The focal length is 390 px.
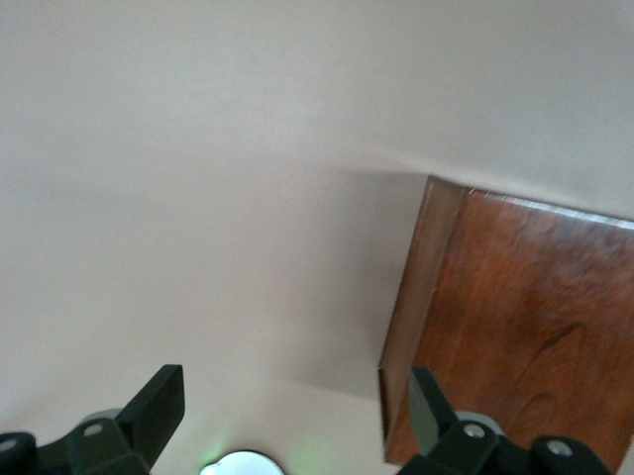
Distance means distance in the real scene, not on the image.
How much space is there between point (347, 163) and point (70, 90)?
0.465 m

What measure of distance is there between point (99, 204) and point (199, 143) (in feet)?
0.698

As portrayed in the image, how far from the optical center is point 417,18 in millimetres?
542

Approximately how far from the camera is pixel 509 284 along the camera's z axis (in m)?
0.400

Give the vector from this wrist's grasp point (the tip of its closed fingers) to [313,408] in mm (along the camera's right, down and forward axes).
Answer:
(-2, 244, 539)

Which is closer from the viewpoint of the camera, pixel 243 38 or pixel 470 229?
pixel 470 229

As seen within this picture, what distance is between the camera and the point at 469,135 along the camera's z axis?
1.868ft

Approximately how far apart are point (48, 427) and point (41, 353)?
166 mm

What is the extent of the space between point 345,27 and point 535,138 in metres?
0.323

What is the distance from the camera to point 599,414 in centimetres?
42.3

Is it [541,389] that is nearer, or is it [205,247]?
[541,389]

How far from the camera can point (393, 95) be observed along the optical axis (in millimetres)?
568

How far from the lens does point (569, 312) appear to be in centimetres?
40.0

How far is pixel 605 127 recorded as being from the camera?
1.797 feet

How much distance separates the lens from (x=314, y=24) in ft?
1.830

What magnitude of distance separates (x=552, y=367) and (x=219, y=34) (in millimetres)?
627

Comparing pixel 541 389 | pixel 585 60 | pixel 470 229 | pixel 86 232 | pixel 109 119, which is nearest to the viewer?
pixel 470 229

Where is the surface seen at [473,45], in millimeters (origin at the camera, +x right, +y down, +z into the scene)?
(218, -280, 542)

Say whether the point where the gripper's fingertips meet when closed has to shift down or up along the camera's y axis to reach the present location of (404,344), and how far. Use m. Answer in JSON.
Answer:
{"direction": "down", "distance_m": 0.073}

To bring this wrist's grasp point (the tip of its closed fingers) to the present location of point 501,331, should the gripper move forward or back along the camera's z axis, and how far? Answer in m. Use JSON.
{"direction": "forward", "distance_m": 0.248}

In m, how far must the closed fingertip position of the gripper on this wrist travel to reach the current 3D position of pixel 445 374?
0.319

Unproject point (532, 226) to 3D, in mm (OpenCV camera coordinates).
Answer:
(214, -16, 384)

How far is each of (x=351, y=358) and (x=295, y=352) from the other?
0.323 feet

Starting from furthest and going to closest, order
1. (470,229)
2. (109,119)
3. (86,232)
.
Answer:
(86,232), (109,119), (470,229)

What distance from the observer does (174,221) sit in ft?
2.132

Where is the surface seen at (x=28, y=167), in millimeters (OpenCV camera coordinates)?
(-503, -128, 656)

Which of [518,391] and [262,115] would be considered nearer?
[518,391]
